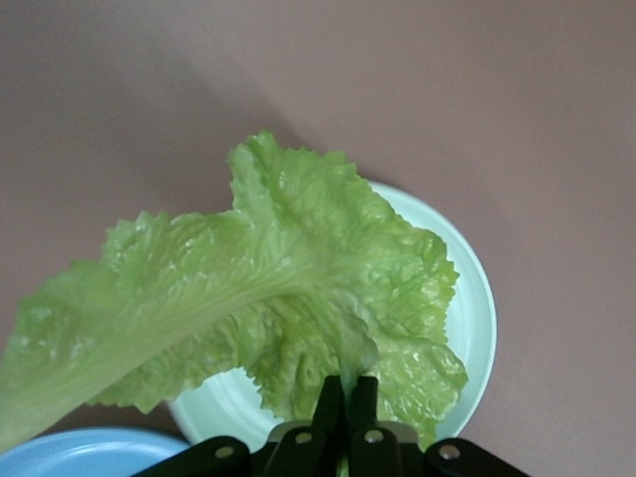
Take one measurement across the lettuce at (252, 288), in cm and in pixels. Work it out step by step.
Actual size ~ 13.7 cm
Opposite edges: (33, 294), (453, 284)
Size in pixels = sqrt((453 - 33)**2 + (294 - 284)**2) = 420 px
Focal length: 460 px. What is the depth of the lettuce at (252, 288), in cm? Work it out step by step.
Depth = focal length * actual size / size in pixels = 460 * 13.7 / 420 = 15.0 cm
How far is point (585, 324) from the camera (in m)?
0.330
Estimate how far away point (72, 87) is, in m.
0.242
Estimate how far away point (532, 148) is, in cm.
30.0
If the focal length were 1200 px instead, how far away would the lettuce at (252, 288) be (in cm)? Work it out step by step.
Depth = focal length * actual size / size in pixels = 1200 * 13.7 / 420 = 39.1 cm
